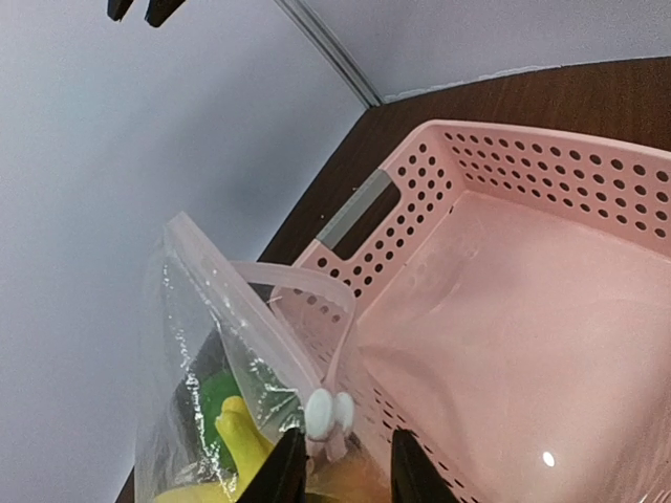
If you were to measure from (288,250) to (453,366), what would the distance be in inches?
12.26

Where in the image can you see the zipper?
(328, 411)

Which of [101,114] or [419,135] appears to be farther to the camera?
[101,114]

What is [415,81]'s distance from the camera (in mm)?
565

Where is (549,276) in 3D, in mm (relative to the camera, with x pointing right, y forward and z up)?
(145, 221, -10)

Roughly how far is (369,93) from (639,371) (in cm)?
64.8

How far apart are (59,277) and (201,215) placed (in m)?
0.237

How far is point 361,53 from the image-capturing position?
579mm

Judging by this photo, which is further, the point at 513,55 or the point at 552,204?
the point at 513,55

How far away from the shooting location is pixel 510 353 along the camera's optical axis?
21.0 centimetres

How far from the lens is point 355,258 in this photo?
0.978 ft

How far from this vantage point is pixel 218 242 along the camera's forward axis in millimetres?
526

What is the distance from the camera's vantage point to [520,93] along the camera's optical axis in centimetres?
36.6

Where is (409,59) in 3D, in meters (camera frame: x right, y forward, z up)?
(0.111, 0.531, 0.348)

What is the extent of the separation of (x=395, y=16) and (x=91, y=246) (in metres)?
0.577

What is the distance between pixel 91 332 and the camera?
0.415m

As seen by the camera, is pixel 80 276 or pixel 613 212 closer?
pixel 613 212

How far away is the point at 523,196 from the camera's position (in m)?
0.258
